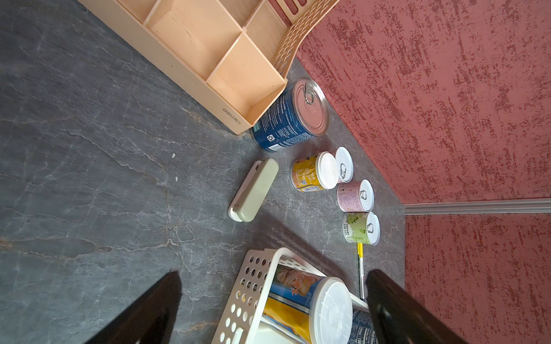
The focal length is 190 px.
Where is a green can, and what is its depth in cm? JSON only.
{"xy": [360, 224], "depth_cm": 46.8}
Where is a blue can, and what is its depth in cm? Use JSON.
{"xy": [293, 121], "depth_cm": 27.4}
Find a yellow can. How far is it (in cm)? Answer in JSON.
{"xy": [314, 171], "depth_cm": 35.2}
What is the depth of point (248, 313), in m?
0.224
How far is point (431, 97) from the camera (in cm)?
48.2
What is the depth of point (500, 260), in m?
0.631
